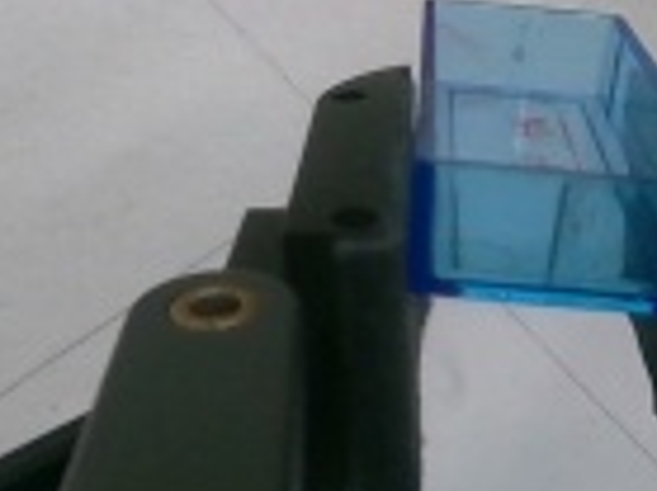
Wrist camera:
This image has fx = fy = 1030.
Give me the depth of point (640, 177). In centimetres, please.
approximately 8.9 centimetres
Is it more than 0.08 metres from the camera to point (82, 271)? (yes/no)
yes
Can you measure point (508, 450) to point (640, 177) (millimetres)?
approximately 109 millimetres
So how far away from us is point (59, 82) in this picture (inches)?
approximately 8.4 inches
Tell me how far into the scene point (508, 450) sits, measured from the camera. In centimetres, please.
approximately 18.8 centimetres
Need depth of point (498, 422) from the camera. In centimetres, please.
approximately 19.1 centimetres
